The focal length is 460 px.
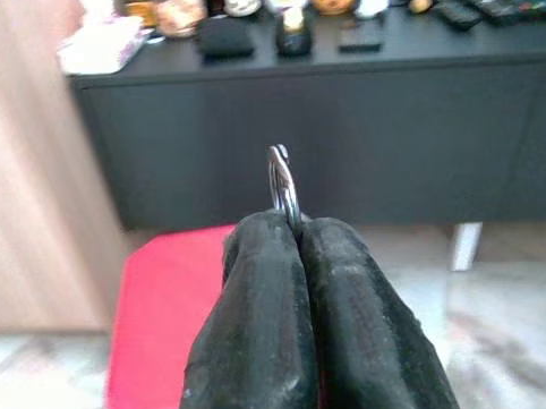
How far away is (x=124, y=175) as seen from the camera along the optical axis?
909mm

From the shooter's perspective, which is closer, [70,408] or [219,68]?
[219,68]

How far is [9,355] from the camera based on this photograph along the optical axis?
1.020 metres

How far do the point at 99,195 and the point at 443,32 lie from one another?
0.713m

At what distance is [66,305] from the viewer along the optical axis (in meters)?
0.906

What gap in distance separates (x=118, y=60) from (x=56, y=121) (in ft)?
0.492

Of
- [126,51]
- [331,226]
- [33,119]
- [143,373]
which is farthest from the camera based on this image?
[126,51]

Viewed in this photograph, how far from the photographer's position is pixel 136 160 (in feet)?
2.914

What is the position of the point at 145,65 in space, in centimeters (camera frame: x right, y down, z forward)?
(-22.7, -24.7, 82.2)

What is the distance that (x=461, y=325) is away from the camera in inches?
39.64

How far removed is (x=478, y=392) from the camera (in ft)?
2.878

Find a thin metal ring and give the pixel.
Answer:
[281,181]

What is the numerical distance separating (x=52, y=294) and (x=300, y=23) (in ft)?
2.254

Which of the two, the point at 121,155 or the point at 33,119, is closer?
the point at 33,119

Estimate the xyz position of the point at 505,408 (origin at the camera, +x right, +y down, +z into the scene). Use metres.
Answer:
(0.436, 0.382, 0.849)

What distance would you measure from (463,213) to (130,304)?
2.253ft

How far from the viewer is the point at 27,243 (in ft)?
2.647

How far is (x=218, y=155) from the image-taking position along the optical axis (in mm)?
875
